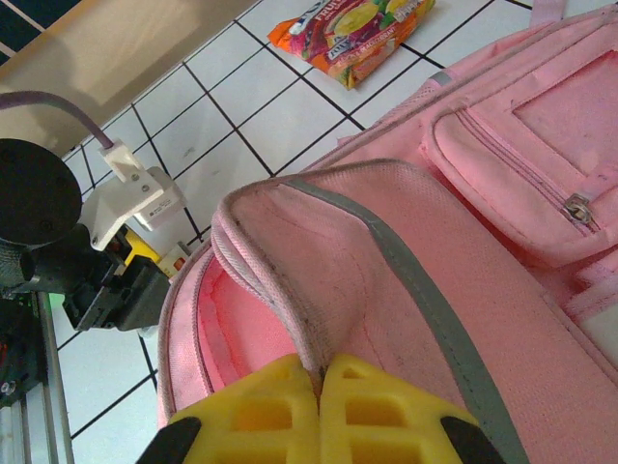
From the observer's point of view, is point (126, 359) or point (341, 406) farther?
point (126, 359)

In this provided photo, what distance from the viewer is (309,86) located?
441 millimetres

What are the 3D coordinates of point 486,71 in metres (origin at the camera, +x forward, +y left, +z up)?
(0.251, -0.118, 0.109)

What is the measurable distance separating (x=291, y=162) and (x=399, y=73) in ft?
0.480

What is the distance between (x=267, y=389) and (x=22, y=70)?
2.259ft

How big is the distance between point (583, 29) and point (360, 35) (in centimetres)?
21.5

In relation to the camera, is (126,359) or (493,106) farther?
(126,359)

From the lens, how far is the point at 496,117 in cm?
23.1

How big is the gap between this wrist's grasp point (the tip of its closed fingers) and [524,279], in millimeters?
141

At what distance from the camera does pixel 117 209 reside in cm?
28.1

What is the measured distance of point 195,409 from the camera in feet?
0.219

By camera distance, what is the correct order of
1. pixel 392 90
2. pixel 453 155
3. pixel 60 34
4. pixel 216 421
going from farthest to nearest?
pixel 60 34, pixel 392 90, pixel 453 155, pixel 216 421

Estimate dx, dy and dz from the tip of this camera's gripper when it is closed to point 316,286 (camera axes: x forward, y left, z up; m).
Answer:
(0.005, 0.000, 0.021)

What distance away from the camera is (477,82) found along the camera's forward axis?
24.7 centimetres

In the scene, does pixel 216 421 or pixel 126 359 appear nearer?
pixel 216 421

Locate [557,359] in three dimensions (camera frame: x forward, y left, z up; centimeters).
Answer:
(16.7, -11.0, -5.4)

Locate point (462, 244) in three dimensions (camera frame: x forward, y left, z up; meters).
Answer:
(0.187, -0.075, -0.004)

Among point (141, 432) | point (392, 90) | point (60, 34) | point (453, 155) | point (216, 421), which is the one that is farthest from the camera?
point (60, 34)

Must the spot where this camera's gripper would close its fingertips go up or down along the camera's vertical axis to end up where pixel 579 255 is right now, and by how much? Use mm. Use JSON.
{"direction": "up", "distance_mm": 24}

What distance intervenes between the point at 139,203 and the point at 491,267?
0.791ft

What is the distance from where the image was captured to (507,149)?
8.71 inches

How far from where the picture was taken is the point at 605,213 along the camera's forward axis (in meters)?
0.196

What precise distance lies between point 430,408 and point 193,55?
24.29 inches

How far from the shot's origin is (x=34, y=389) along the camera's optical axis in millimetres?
393

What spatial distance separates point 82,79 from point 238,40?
0.267 metres

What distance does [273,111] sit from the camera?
445 mm

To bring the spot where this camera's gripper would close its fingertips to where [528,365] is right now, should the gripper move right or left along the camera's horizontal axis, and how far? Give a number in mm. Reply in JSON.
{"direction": "right", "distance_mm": 92}
